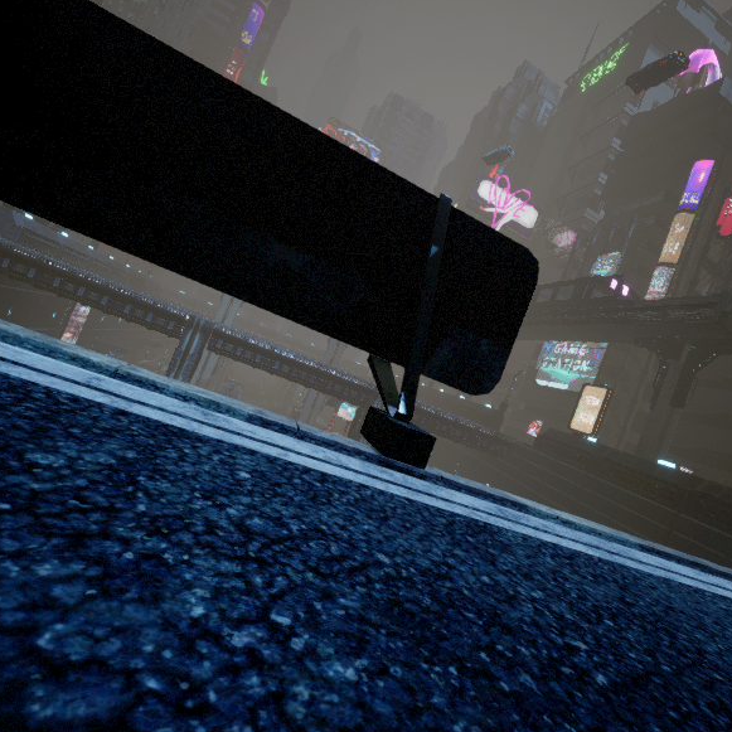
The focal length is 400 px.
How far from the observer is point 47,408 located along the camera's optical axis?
5.19 ft

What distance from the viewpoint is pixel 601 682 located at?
1.16 m

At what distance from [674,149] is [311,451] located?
192 ft

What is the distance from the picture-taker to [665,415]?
2671cm

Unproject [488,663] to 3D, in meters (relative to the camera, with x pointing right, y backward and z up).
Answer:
(0.32, -1.04, -0.76)

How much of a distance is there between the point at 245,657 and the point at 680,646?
1895 mm

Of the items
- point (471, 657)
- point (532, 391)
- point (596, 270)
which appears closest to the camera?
point (471, 657)

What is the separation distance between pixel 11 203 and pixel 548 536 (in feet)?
17.6

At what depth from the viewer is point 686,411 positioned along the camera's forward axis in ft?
110

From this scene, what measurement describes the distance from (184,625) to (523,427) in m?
53.7

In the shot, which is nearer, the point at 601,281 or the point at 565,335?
the point at 601,281

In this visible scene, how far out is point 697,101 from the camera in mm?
42642

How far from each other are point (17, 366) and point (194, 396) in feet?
3.23

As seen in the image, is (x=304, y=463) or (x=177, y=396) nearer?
(x=304, y=463)

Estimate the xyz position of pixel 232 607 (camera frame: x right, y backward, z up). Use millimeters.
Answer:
(-287, -889, -522)

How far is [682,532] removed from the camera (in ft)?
66.0

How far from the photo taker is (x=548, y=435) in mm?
31449

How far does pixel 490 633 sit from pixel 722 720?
0.77 m

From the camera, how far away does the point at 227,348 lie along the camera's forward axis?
27.5m

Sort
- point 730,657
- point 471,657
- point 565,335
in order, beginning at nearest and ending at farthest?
point 471,657 → point 730,657 → point 565,335

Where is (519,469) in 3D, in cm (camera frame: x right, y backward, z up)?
(1251, -3250, -834)

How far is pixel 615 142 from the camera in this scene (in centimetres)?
6098

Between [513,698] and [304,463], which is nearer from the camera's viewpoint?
[513,698]
